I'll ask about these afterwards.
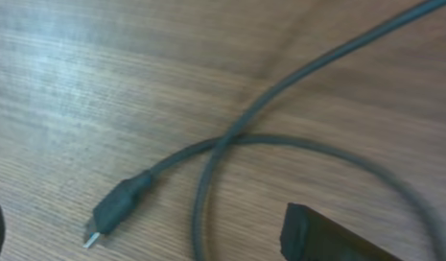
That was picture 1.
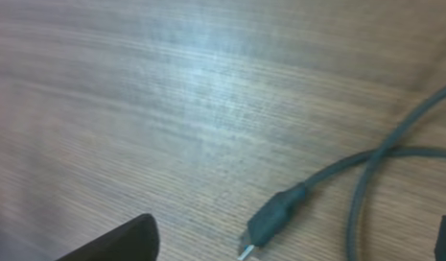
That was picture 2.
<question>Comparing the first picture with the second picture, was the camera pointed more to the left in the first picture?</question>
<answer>no</answer>
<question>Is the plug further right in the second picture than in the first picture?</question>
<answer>yes</answer>
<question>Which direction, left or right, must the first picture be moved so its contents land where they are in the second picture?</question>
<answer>right</answer>
